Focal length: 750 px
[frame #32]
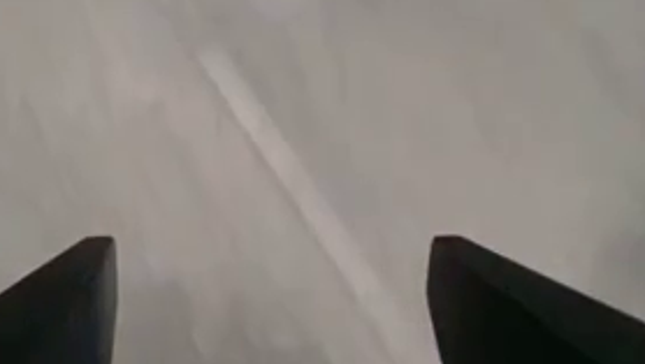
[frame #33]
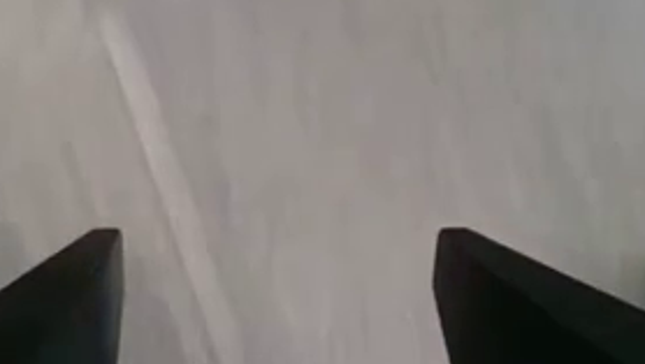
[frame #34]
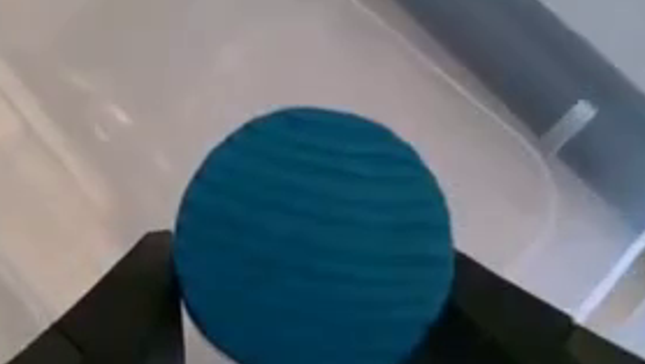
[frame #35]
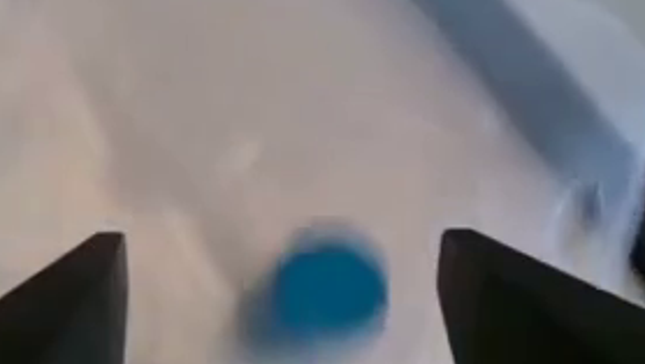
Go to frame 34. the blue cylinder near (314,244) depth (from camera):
79 millimetres
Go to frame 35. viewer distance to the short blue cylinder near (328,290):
192 millimetres
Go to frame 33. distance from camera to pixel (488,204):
242 millimetres
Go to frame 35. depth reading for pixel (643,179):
277 millimetres
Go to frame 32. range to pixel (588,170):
248 millimetres
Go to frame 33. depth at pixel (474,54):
248 millimetres
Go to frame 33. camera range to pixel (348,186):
221 millimetres
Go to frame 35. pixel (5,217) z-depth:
242 millimetres
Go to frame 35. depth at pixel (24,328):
72 millimetres
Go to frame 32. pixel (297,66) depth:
232 millimetres
